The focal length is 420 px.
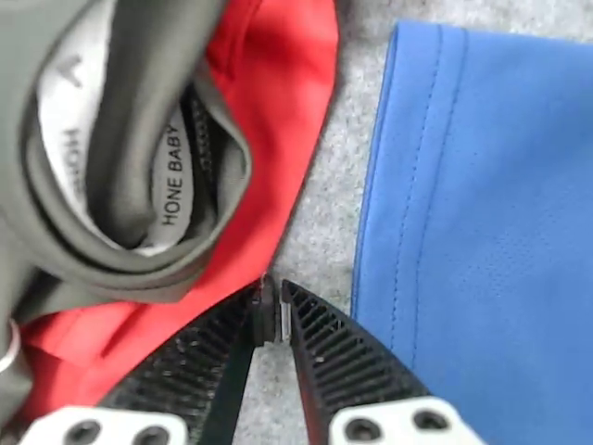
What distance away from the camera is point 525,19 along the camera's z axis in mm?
117

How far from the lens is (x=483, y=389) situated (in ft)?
0.39

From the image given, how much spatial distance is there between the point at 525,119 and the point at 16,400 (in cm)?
16.2

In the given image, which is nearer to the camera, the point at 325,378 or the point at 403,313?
the point at 325,378

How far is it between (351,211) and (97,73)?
0.07 metres

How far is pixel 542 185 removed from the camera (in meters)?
0.12

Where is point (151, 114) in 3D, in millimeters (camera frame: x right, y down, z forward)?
(-26, -20, 82)

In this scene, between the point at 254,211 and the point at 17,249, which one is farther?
the point at 254,211

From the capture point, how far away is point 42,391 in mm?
127

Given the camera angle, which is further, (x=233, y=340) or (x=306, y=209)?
(x=306, y=209)

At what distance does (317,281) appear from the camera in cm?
12.2

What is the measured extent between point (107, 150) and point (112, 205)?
1.1 centimetres

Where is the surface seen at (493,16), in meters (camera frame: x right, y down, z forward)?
(0.057, -0.056, 0.117)

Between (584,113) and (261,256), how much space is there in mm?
97

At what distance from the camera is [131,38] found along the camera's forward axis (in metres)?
0.08

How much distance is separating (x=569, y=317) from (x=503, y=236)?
2.9 centimetres

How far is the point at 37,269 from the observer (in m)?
0.10

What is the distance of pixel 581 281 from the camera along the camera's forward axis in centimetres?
11.7

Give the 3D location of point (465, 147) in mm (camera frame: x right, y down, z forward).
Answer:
(50, -20, 118)

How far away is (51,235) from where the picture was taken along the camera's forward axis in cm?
7.4
